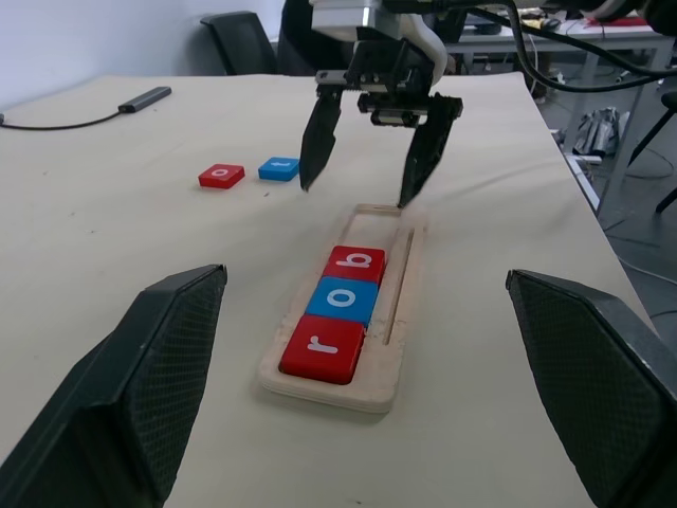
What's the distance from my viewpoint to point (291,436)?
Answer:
0.165 m or so.
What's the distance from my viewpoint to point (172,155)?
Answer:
0.438 m or so.
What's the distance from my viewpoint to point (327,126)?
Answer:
0.299 m or so.
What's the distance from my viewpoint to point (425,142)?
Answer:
0.267 m or so.
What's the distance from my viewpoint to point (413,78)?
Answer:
0.263 m or so.
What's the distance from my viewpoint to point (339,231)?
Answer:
0.284 m or so.
